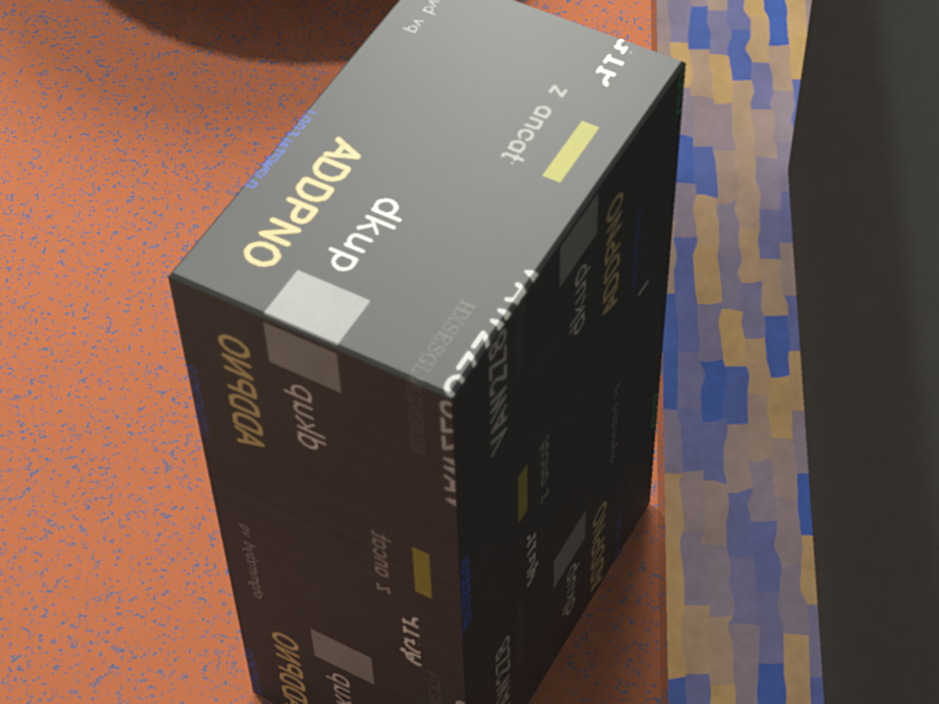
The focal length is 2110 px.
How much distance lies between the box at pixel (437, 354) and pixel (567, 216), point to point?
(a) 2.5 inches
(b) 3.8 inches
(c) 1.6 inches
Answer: (c) 1.6 inches
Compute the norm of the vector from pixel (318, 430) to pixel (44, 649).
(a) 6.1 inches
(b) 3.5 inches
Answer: (a) 6.1 inches
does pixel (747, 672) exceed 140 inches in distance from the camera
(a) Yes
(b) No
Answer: (b) No
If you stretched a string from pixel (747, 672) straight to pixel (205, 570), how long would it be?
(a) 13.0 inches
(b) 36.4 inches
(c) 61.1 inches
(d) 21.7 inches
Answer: (b) 36.4 inches
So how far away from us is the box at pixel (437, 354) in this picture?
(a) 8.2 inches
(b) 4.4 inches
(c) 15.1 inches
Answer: (c) 15.1 inches
